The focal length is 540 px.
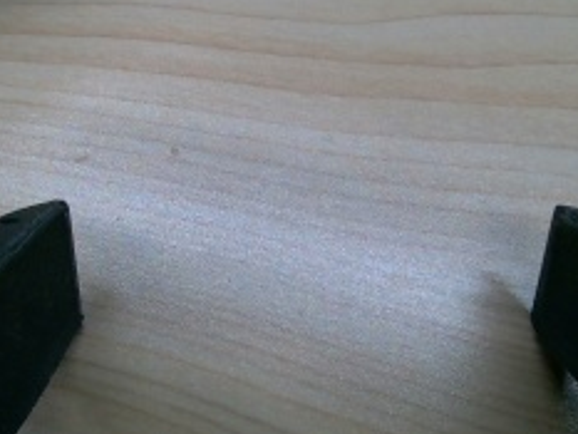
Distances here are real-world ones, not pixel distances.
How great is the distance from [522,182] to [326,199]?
0.042 metres

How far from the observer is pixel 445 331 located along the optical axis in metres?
0.100

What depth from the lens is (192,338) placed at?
0.097 m

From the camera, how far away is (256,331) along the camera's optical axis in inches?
3.86

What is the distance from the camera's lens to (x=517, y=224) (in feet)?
0.363

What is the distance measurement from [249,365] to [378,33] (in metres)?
0.085

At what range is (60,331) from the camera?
8.2 centimetres

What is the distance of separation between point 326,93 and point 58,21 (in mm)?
68

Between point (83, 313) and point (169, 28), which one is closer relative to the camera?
point (83, 313)

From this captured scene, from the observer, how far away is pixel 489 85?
0.126 meters

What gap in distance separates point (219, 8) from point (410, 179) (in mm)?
64

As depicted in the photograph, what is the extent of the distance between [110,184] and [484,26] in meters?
0.097

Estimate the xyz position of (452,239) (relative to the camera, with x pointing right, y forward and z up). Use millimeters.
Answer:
(32, 108, -4)

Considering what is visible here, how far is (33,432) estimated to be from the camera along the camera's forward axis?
0.088 m

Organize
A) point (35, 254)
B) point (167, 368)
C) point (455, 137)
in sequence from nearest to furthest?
point (35, 254) < point (167, 368) < point (455, 137)

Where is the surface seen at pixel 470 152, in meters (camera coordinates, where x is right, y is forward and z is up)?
(0.039, 0.118, 0.014)

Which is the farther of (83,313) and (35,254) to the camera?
(83,313)

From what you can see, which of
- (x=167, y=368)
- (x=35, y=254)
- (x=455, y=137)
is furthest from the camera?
(x=455, y=137)

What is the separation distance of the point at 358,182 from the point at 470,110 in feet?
0.107

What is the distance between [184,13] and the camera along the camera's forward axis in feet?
0.432

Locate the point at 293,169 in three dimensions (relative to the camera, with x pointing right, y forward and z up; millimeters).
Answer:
(1, 113, 10)

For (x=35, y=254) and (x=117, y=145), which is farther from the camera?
(x=117, y=145)

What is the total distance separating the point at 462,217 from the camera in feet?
0.363
